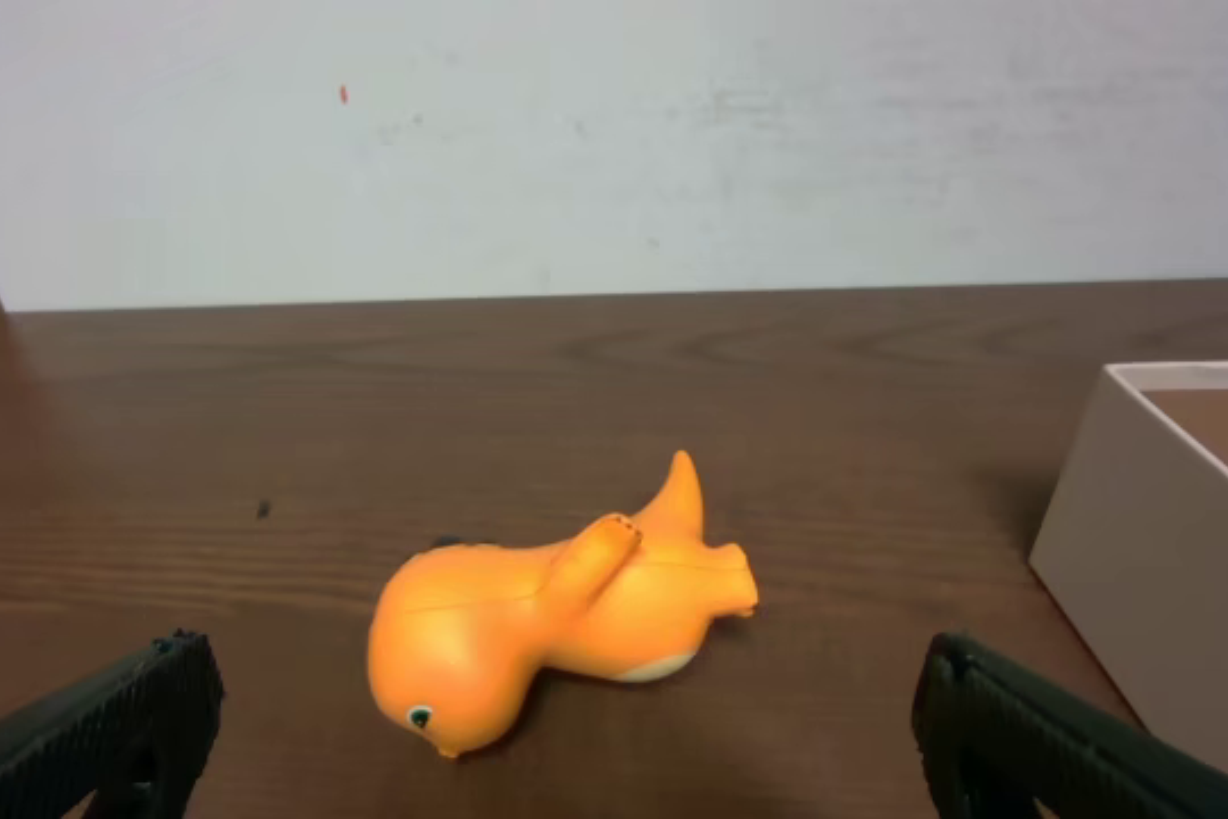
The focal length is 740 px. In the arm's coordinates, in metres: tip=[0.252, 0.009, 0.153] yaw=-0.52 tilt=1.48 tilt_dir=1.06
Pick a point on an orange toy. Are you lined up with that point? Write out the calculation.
Orange toy: at (599, 604)
Going straight down, the gripper lands: below the picture
Offset right in the picture ≈ 0.010 m
Offset up in the picture ≈ 0.117 m
Picture right, in the arm's axes = (cos(yaw), sin(yaw)) = (cos(-0.52), sin(-0.52)) = (0.868, -0.497)
Picture up, in the arm's axes = (-sin(yaw), cos(yaw)) = (0.497, 0.868)
Move = offset right × picture right + offset up × picture up = 0.010 × (0.868, -0.497) + 0.117 × (0.497, 0.868) = (0.067, 0.097) m
New position = tip + move = (0.252, 0.009) + (0.067, 0.097) = (0.319, 0.106) m
Distance to move = √(0.067² + 0.097²) = 0.118 m
Lined up (within 0.02 m)? 0.118 ≥ 0.02, so no
